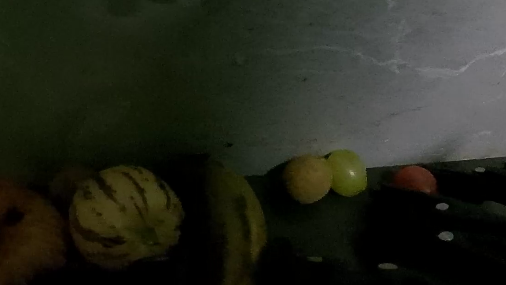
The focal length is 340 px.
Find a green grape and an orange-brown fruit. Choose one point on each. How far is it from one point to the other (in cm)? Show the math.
Green grape: at (348, 172), depth ≈ 18.8 cm
Orange-brown fruit: at (3, 239), depth ≈ 10.7 cm
Difference across the image ≈ 15.6 cm
Depth difference = 18.8 - 10.7 = 8.1 cm
Distance = √(difference across the image² + depth difference²) = √(15.6² + 8.1²) = 17.6 cm
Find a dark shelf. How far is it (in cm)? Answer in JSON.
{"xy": [325, 239], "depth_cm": 17.6}
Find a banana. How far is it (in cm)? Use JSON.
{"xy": [235, 248], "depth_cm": 13.4}
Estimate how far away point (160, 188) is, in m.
0.139
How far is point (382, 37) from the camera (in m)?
0.136
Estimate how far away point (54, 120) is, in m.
0.141
